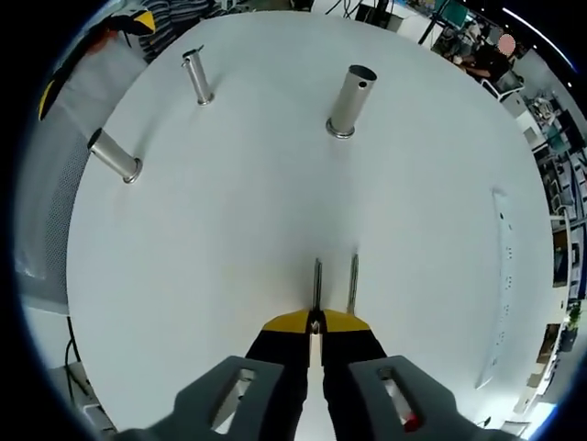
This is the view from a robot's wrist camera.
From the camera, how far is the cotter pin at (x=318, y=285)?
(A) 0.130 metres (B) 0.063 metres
(A) 0.130 metres
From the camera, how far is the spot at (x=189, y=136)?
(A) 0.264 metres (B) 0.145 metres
(B) 0.145 metres
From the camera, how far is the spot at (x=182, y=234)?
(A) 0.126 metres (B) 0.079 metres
(A) 0.126 metres
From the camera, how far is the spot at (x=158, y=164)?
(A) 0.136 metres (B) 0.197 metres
(A) 0.136 metres
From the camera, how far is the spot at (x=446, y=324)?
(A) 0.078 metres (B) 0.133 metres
(B) 0.133 metres
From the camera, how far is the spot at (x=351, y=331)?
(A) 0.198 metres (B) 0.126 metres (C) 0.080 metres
(C) 0.080 metres
